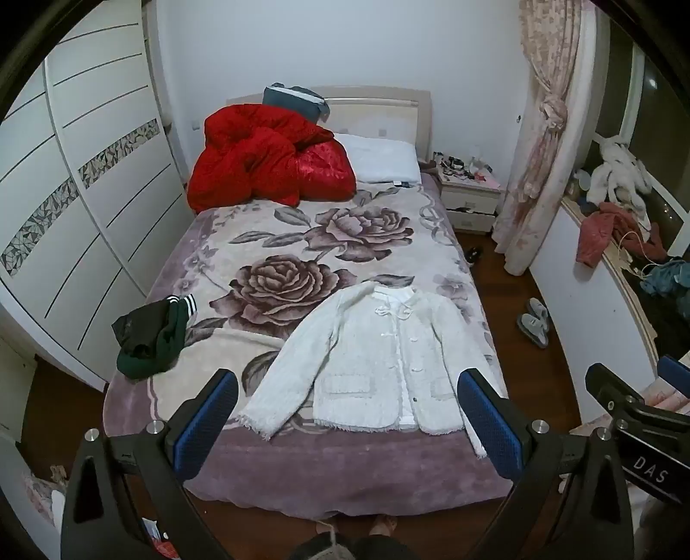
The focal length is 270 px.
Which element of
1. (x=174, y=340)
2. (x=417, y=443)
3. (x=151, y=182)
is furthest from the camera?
(x=151, y=182)

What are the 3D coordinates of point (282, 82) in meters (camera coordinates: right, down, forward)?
(-0.398, -1.423, 1.327)

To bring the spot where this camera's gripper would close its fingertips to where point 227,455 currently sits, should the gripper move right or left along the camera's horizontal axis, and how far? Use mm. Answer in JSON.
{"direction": "left", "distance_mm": 332}

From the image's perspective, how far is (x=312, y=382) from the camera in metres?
0.748

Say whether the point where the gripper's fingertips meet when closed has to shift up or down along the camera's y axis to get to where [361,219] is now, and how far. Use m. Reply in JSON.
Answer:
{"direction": "up", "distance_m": 0.408}

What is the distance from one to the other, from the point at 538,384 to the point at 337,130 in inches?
77.38

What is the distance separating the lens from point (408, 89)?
1.289m

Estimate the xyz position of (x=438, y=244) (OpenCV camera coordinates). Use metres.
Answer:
(0.435, -0.229, 1.137)

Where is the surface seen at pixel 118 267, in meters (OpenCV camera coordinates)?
(-1.460, -0.185, 1.275)

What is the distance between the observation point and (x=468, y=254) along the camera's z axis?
1.631 meters

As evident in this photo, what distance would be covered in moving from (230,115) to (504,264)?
80.85 inches

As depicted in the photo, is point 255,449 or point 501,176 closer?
point 255,449

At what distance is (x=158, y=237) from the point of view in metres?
1.659

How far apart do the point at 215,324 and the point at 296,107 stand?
134.5cm

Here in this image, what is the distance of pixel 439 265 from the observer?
41.68 inches

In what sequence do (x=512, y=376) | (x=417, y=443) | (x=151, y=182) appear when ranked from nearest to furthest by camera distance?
1. (x=417, y=443)
2. (x=512, y=376)
3. (x=151, y=182)

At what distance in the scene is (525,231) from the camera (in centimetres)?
134.5

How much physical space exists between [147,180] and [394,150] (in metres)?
1.752

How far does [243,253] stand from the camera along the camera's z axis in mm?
1145

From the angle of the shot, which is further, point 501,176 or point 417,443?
point 501,176

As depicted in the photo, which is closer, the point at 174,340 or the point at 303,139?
the point at 174,340

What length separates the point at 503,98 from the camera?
3.992ft

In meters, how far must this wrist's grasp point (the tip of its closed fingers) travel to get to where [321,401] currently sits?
0.638

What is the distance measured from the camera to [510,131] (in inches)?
55.27

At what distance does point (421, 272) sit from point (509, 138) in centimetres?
151.2

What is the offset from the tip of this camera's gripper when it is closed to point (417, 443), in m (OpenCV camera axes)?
(0.204, 0.364, 0.490)

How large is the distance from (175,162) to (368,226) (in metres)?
1.748
